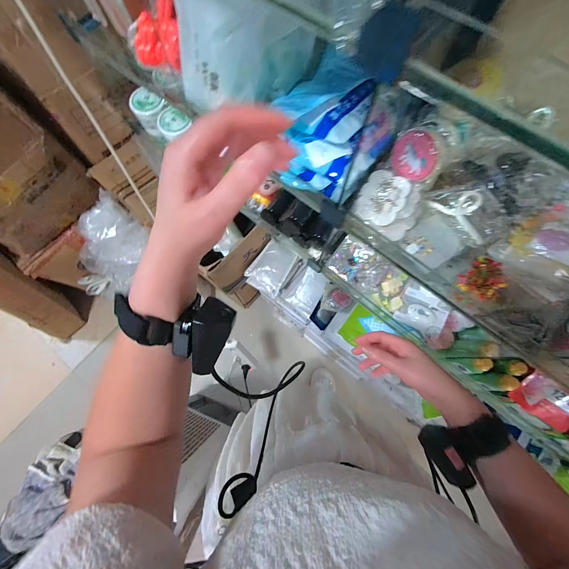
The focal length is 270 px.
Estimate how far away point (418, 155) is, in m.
0.39
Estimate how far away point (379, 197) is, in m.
0.41
